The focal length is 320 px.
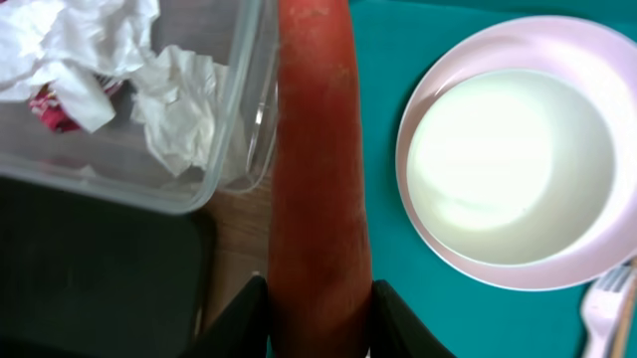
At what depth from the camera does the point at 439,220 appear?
0.780 ft

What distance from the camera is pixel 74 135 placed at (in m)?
0.271

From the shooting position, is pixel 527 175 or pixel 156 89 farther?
pixel 527 175

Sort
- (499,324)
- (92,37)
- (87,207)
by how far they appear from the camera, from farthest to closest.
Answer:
1. (87,207)
2. (499,324)
3. (92,37)

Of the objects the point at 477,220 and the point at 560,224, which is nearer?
the point at 560,224

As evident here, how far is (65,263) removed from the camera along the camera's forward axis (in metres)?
0.281

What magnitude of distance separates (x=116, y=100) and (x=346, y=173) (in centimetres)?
25.5

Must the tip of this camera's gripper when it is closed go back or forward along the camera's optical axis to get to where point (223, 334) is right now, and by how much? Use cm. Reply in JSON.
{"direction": "back", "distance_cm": 3.3}

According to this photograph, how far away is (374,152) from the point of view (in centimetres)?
24.8

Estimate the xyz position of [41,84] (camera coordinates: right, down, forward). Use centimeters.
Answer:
(-19.5, -6.7, 22.4)

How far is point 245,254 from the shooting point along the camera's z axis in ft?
0.876

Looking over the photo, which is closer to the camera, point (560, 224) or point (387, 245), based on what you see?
point (560, 224)

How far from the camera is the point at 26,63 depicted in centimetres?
21.8

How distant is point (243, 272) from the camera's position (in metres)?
0.269

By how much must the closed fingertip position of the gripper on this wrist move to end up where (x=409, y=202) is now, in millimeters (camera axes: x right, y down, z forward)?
(63, -18, 130)

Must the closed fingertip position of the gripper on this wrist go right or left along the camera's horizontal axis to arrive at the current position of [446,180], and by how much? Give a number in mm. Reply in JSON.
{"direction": "right", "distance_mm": 95}

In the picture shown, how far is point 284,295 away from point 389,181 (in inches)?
7.08

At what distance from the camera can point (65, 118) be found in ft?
0.761

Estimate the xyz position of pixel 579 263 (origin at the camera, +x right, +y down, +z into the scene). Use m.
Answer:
(0.183, 0.058, 0.225)

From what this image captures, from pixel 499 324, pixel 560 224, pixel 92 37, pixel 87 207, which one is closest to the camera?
pixel 560 224

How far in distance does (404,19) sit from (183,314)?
11.65 inches

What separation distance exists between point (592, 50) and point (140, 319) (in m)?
0.396

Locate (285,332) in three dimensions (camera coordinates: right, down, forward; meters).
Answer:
(-0.009, 0.039, 0.081)

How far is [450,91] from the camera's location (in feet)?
0.737

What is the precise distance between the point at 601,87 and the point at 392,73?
0.137m

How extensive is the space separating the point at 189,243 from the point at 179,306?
5.7 centimetres

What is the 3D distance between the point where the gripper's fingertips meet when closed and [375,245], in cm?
16.6
